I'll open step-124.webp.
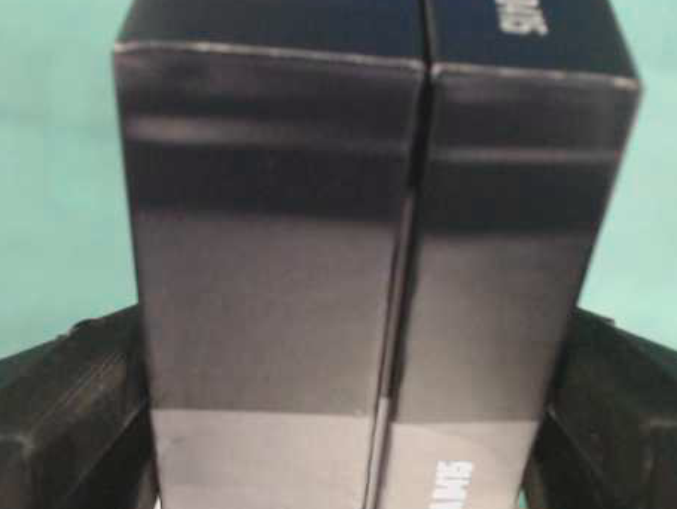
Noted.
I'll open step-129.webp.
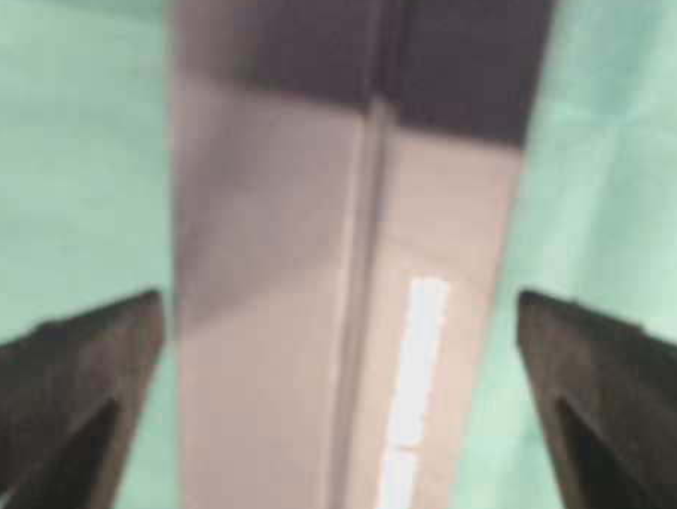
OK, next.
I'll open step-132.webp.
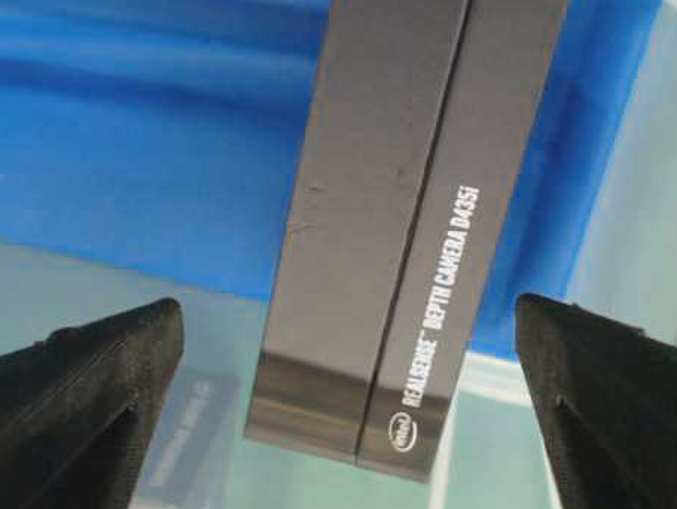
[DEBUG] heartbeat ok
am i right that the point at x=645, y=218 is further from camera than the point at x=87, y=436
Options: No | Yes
Yes
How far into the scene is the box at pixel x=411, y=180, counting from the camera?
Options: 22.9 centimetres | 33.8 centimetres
22.9 centimetres
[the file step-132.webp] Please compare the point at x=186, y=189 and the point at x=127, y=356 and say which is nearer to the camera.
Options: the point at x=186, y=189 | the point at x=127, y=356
the point at x=127, y=356
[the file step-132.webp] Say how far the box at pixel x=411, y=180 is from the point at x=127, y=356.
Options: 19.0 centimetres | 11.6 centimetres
11.6 centimetres
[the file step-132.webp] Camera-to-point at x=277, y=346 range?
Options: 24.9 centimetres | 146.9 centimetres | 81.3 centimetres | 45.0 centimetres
24.9 centimetres
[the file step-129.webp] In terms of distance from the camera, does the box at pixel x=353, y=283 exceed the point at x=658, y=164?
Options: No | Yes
No
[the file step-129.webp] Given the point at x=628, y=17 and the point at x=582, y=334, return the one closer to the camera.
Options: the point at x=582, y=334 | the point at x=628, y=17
the point at x=582, y=334
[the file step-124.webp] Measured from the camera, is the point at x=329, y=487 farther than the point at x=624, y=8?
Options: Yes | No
No
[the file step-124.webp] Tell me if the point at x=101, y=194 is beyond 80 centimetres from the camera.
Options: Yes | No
No
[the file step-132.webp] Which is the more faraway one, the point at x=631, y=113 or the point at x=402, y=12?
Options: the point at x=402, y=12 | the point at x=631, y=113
the point at x=631, y=113
